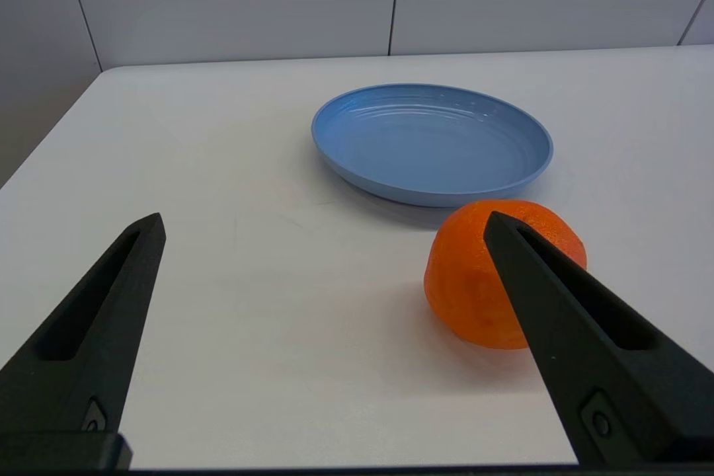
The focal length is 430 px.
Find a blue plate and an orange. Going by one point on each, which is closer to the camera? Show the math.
Blue plate: pixel (434, 146), depth ≈ 39.3 cm
Orange: pixel (464, 286), depth ≈ 21.3 cm
Depths: 21.3 < 39.3
Closer to the camera: orange
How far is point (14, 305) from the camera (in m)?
0.269
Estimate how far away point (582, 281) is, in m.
0.090
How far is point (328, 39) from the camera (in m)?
0.577
